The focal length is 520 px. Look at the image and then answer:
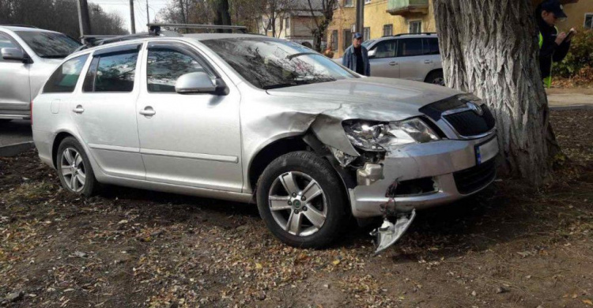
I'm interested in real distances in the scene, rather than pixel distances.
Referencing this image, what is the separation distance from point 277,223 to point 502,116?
2328 mm

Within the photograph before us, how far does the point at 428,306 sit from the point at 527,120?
2419mm

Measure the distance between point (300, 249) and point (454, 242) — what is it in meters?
1.12

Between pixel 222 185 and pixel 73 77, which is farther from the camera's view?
pixel 73 77

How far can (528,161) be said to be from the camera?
183 inches

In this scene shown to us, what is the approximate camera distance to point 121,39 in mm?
7305

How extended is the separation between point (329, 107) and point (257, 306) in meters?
1.43

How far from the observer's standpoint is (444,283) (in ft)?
10.6

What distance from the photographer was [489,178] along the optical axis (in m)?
3.97

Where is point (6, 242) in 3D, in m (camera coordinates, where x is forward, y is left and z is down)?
(4.29, 2.39, 0.73)

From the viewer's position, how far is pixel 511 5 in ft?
14.8

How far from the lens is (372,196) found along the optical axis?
3.51m

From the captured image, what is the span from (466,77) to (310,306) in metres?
3.10

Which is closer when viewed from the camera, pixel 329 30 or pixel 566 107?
pixel 566 107

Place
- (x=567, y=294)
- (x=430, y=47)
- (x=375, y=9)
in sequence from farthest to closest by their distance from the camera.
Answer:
1. (x=375, y=9)
2. (x=430, y=47)
3. (x=567, y=294)

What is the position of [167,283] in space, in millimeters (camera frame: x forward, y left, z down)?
(3455, 860, 860)

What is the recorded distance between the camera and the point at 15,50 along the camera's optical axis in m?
8.45

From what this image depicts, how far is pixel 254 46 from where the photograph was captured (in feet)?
15.7

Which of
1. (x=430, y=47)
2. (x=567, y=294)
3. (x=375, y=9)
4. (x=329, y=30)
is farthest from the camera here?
(x=329, y=30)

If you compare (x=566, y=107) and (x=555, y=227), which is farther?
(x=566, y=107)

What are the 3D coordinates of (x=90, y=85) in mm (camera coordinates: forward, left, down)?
(5203, 2064, -685)

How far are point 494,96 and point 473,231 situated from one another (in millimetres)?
1457

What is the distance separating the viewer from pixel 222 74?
13.8ft
